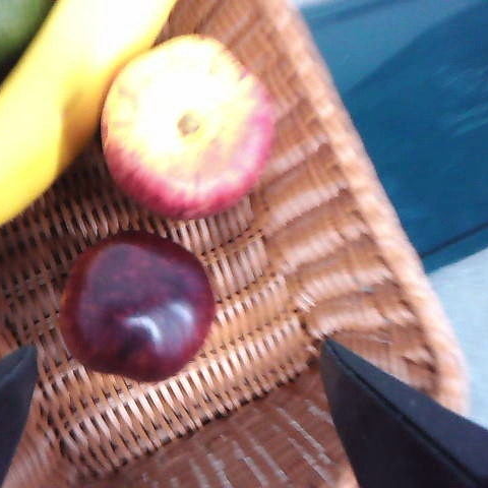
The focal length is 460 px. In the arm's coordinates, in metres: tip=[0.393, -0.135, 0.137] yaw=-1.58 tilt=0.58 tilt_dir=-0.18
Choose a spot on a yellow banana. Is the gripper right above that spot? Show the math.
Yellow banana: pixel (24, 117)
Going straight down, the gripper lands at: (170, 353)
Error right in the image ≈ -0.057 m
Error up in the image ≈ 0.090 m
Image right, in the arm's axes = (cos(yaw), sin(yaw)) = (cos(-1.58), sin(-1.58)) = (-0.009, -1.000)
Image up, in the arm's axes = (-sin(yaw), cos(yaw)) = (1.000, -0.009)
Move = error right × image right + error up × image up = -0.057 × (-0.009, -1.000) + 0.090 × (1.000, -0.009) = (0.091, 0.056) m
New position = tip + move = (0.393, -0.135) + (0.091, 0.056) = (0.484, -0.079) m
Distance to move = √(0.091² + 0.056²) = 0.107 m
Lined up (within 0.02 m)? 0.107 ≥ 0.02, so no
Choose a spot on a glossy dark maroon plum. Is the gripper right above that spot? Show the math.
Glossy dark maroon plum: pixel (137, 305)
Going straight down, the gripper lands at: (170, 353)
Error right in the image ≈ -0.012 m
Error up in the image ≈ 0.017 m
Image right, in the arm's axes = (cos(yaw), sin(yaw)) = (cos(-1.58), sin(-1.58)) = (-0.009, -1.000)
Image up, in the arm's axes = (-sin(yaw), cos(yaw)) = (1.000, -0.009)
Move = error right × image right + error up × image up = -0.012 × (-0.009, -1.000) + 0.017 × (1.000, -0.009) = (0.017, 0.012) m
New position = tip + move = (0.393, -0.135) + (0.017, 0.012) = (0.410, -0.123) m
Distance to move = √(0.017² + 0.012²) = 0.021 m
Lined up (within 0.02 m)? 0.021 ≥ 0.02, so no
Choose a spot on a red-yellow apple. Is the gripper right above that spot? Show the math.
Red-yellow apple: pixel (185, 124)
Going straight down, the gripper lands at: (170, 353)
Error right in the image ≈ 0.004 m
Error up in the image ≈ 0.083 m
Image right, in the arm's axes = (cos(yaw), sin(yaw)) = (cos(-1.58), sin(-1.58)) = (-0.009, -1.000)
Image up, in the arm's axes = (-sin(yaw), cos(yaw)) = (1.000, -0.009)
Move = error right × image right + error up × image up = 0.004 × (-0.009, -1.000) + 0.083 × (1.000, -0.009) = (0.083, -0.005) m
New position = tip + move = (0.393, -0.135) + (0.083, -0.005) = (0.476, -0.140) m
Distance to move = √(0.083² + (-0.005)²) = 0.083 m
Lined up (within 0.02 m)? 0.083 ≥ 0.02, so no
